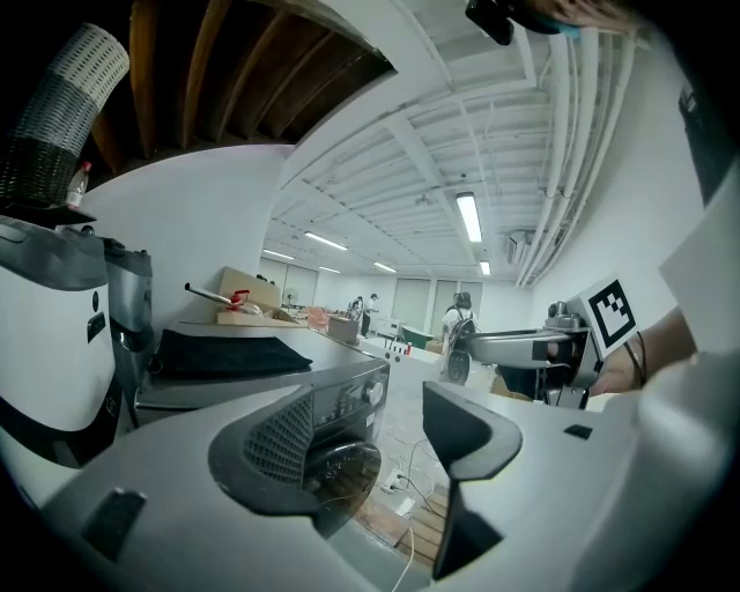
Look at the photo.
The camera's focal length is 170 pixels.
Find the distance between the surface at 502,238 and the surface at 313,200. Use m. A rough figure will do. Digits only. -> 3.4
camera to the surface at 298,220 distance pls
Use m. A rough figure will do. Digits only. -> 3.5
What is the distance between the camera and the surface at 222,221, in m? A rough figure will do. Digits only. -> 1.1
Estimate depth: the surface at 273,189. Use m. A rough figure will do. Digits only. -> 1.5
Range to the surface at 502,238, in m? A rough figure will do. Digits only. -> 2.7
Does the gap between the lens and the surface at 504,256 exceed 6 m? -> No
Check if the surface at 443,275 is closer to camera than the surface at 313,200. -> No
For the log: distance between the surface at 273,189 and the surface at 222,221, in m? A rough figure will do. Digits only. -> 0.6
